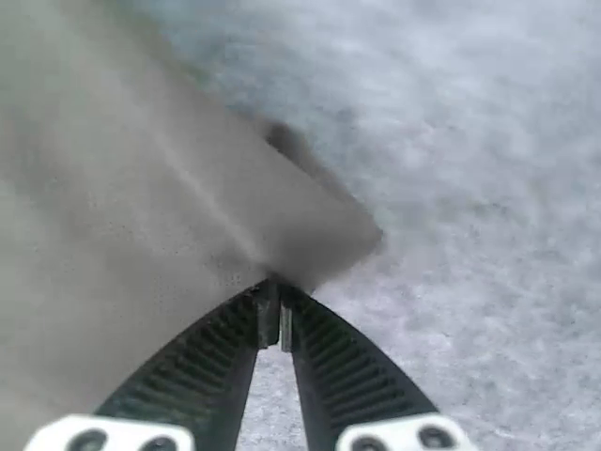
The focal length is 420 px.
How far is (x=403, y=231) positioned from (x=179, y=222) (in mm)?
68

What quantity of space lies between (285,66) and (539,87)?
6.6 centimetres

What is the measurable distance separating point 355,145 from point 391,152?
1.0cm

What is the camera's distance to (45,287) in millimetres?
138

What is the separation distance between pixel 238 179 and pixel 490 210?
7.5 cm

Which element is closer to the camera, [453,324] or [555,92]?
[555,92]

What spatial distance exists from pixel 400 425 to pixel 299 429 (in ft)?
0.38

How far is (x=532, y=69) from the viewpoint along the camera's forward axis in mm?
107

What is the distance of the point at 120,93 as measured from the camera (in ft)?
0.35

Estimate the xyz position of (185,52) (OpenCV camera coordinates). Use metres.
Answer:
(-0.031, -0.044, 0.108)

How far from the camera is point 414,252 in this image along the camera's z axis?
0.441ft

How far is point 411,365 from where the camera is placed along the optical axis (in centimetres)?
15.9

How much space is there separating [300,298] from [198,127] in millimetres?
56

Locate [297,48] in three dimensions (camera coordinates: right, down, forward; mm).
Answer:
(-3, -45, 106)

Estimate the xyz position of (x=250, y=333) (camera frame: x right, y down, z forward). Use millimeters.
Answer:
(-16, 28, 113)

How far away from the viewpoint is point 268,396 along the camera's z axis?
17.0 cm

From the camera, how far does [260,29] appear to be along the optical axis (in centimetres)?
10.5

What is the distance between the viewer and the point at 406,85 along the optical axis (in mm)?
110

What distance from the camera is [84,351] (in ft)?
0.49

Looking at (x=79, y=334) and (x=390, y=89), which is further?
(x=79, y=334)

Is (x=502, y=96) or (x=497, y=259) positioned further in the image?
(x=497, y=259)
